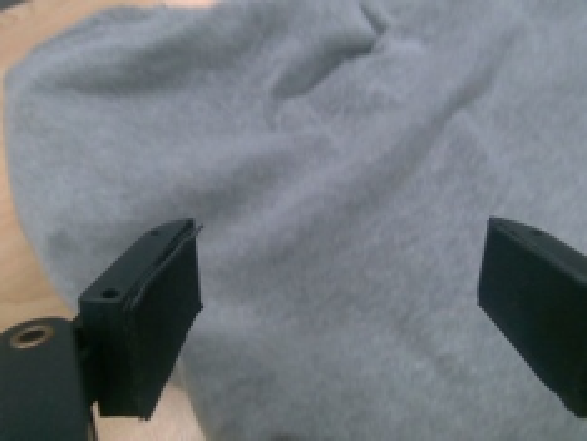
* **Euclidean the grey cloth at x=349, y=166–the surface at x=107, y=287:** 12.1 cm
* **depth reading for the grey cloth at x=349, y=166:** 17.1 cm
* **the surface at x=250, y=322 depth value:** 14.9 cm
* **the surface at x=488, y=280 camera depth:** 9.4 cm
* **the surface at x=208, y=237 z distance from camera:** 16.2 cm
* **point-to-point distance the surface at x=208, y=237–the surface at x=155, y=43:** 9.8 cm
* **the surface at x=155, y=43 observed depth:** 18.7 cm
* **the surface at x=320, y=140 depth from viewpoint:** 18.7 cm
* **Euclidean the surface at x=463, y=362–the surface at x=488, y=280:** 6.2 cm
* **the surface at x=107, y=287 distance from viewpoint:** 6.9 cm
